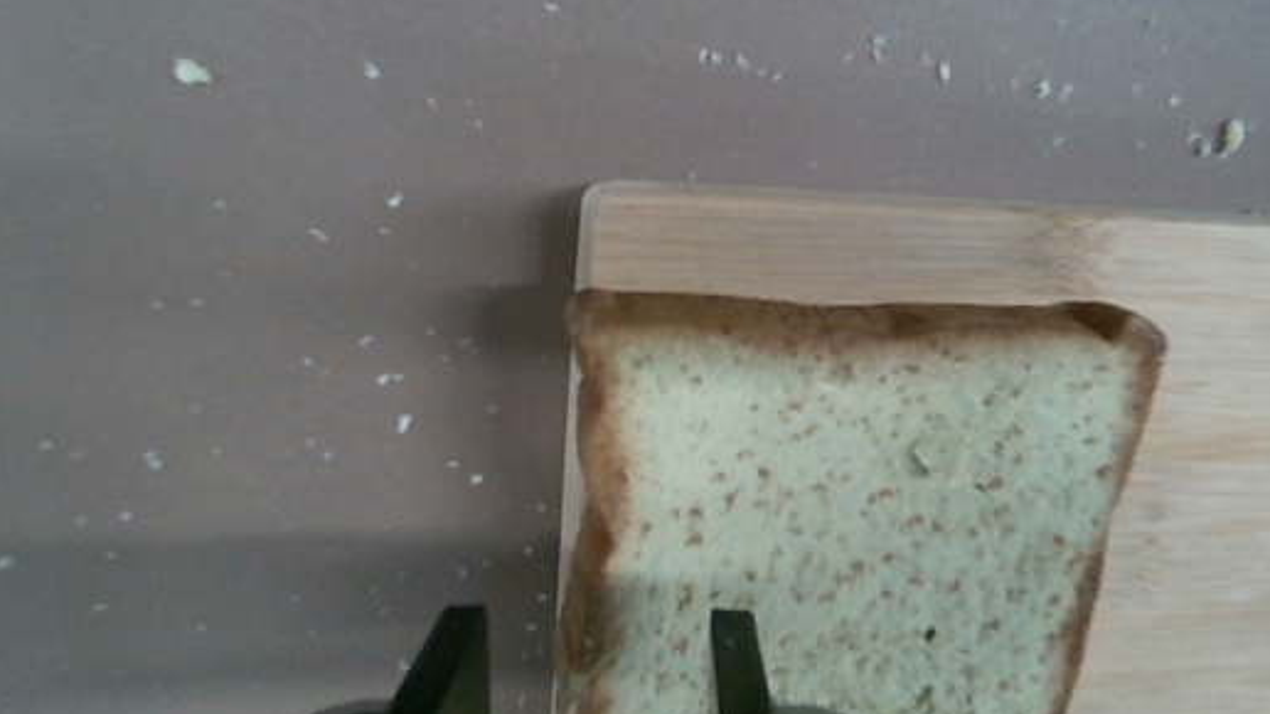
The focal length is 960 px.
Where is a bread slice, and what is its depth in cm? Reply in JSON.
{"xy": [892, 481], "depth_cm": 17.9}
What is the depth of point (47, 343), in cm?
17.4
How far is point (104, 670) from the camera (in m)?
0.192
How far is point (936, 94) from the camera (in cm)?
19.5
